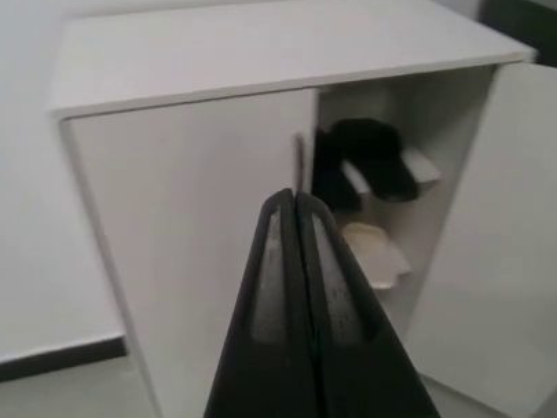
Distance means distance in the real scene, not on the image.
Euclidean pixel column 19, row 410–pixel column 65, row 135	84.1 centimeters
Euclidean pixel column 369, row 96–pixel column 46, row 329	81.0 centimeters
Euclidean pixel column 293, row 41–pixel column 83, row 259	59.0 centimeters
